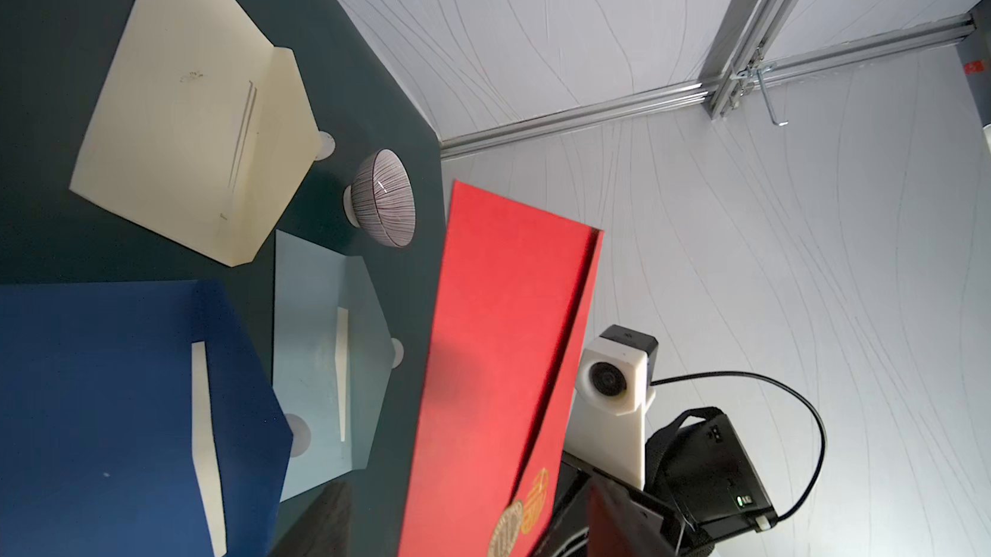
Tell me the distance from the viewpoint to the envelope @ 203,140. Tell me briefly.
Roughly 30.2 cm from the viewpoint.
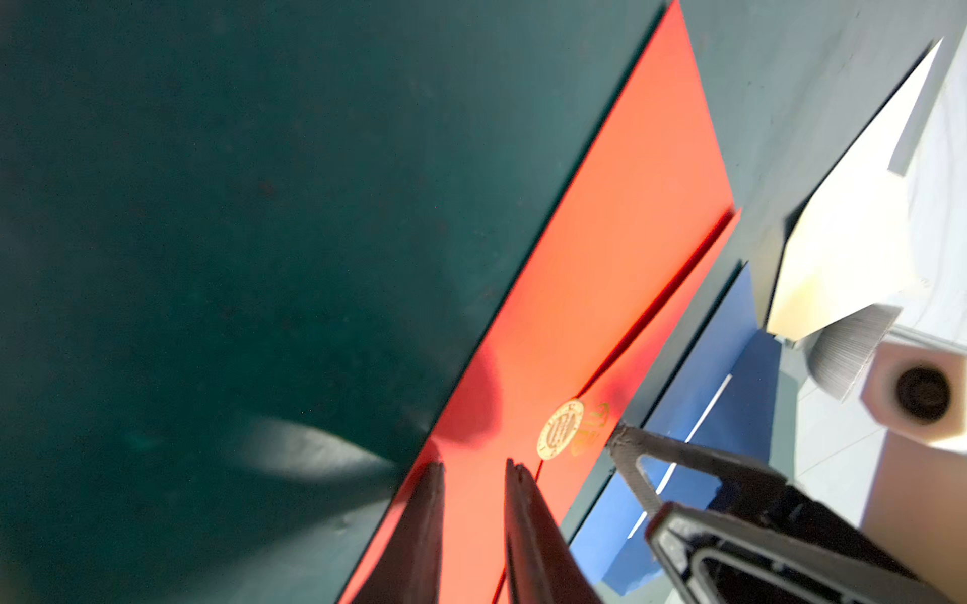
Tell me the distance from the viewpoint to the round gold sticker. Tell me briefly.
Roughly 12.8 cm from the viewpoint.
